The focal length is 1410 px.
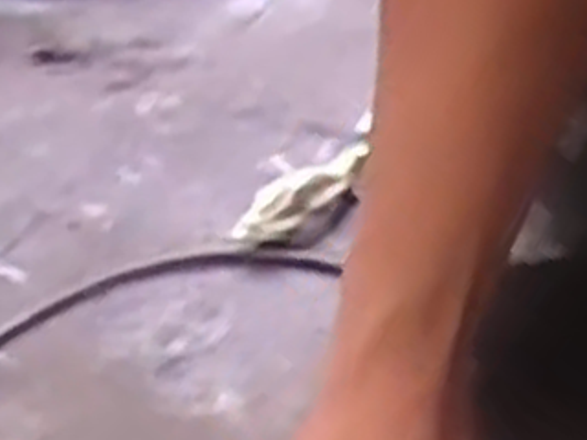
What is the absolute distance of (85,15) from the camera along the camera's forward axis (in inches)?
77.98

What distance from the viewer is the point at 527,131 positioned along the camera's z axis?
45.2cm

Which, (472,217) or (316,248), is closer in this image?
(472,217)

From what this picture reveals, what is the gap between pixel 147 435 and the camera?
1268 mm

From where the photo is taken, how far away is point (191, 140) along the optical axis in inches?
67.20

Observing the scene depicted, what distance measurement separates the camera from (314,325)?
4.464ft

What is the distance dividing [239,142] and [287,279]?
0.946 ft

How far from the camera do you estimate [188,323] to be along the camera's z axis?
1.421m

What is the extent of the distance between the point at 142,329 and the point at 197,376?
0.341ft

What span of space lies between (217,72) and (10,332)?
0.565 metres

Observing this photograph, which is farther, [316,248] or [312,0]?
[312,0]

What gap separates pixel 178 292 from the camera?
1.463 metres

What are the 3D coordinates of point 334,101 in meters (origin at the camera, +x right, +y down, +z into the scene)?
(0.050, -0.144, 1.720)

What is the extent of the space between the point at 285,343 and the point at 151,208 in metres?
0.324

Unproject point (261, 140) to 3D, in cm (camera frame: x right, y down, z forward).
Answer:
(-3.8, -9.5, 168.0)

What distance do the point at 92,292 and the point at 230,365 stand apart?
19.8 centimetres

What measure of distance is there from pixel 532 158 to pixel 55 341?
999 millimetres

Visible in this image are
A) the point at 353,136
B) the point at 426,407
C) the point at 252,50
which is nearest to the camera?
the point at 426,407

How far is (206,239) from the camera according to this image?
1549 millimetres

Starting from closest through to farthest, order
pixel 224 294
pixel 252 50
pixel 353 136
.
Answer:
pixel 224 294
pixel 353 136
pixel 252 50

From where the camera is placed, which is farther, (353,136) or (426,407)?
(353,136)

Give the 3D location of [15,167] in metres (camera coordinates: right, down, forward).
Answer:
(-0.341, -0.064, 1.719)

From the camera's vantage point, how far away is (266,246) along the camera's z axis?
1504mm
